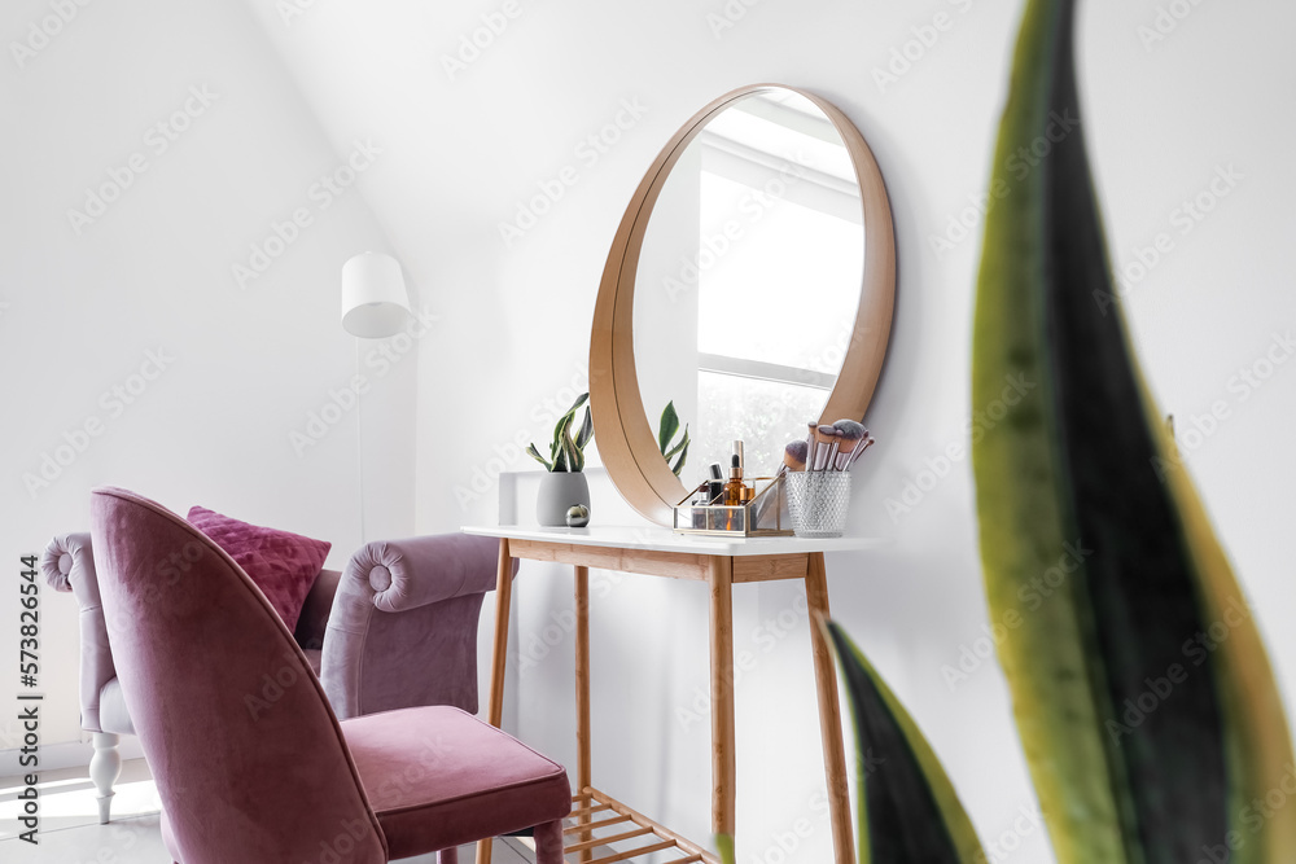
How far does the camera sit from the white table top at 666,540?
Somewhere near 167.8 cm.
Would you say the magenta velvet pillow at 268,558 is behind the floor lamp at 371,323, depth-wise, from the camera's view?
No
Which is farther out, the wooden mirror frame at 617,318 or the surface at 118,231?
It's the surface at 118,231.
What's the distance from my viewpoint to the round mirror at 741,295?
The round mirror at 741,295 sits about 206.6 cm away.
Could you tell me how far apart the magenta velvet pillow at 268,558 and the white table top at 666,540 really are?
Roughly 143.5 cm.
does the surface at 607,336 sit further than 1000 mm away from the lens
Yes
